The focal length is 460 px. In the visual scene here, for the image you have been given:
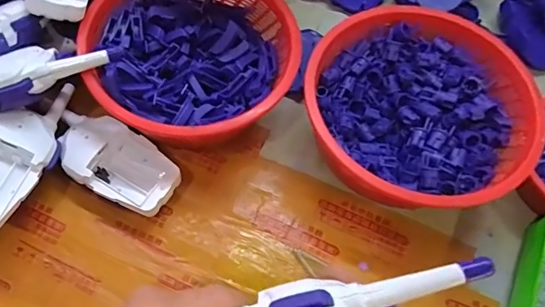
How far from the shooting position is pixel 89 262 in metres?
0.36

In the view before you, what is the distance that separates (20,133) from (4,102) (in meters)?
0.03

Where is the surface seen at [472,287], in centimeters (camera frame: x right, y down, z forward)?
(16.2, 11.3, 41.4)

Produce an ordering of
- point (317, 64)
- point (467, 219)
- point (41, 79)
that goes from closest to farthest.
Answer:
point (41, 79) < point (317, 64) < point (467, 219)

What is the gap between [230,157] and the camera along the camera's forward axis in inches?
16.96

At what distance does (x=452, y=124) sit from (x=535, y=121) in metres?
0.06

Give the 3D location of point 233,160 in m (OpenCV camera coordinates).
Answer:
(-0.039, 0.007, 0.430)

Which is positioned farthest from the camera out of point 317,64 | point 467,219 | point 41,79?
point 467,219

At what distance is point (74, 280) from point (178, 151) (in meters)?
0.14

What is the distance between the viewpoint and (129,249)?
374mm

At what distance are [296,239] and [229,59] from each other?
17.4cm

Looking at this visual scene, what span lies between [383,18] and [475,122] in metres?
0.12

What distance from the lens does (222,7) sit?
44.4cm

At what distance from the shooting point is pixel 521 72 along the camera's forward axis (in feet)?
1.37

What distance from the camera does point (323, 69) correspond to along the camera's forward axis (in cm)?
41.9

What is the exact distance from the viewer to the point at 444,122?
413mm

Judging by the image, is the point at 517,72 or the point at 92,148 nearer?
the point at 92,148

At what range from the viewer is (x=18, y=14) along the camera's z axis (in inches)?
14.23

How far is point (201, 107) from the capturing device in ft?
1.25

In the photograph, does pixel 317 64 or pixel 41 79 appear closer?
pixel 41 79

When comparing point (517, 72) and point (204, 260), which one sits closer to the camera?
point (204, 260)

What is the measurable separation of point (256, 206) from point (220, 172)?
46 mm

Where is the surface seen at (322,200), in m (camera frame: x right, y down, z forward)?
(0.041, 0.042, 0.420)
